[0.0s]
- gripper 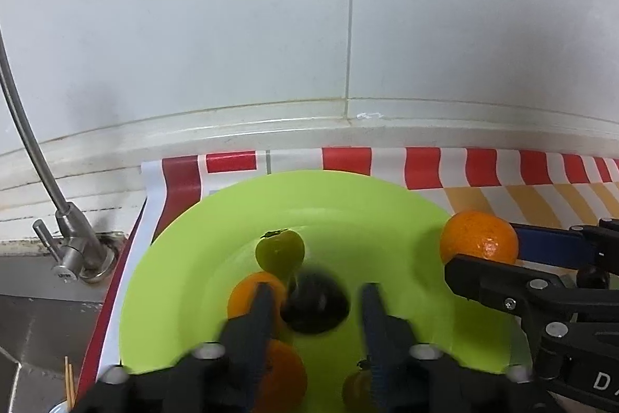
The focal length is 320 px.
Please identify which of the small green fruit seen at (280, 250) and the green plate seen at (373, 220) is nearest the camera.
the small green fruit

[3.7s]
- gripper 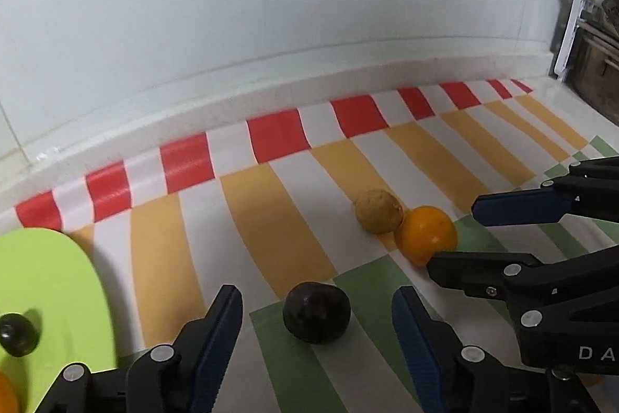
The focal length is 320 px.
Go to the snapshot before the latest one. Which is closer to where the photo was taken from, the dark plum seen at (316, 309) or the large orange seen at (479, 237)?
the dark plum

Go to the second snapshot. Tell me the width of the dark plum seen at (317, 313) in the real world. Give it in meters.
0.030m

